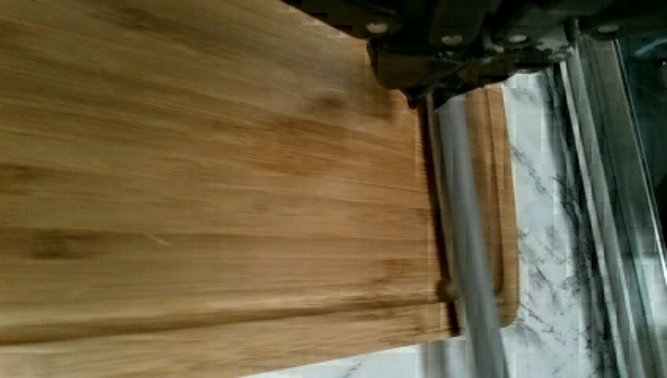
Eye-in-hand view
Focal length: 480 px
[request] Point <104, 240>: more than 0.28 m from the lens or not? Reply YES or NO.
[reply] NO
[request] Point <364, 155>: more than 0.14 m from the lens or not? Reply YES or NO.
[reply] YES
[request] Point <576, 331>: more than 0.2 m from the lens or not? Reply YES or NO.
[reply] YES
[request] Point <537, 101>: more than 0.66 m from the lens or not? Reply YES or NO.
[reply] NO
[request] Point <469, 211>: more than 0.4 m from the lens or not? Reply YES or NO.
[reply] NO
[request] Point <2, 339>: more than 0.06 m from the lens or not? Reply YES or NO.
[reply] YES
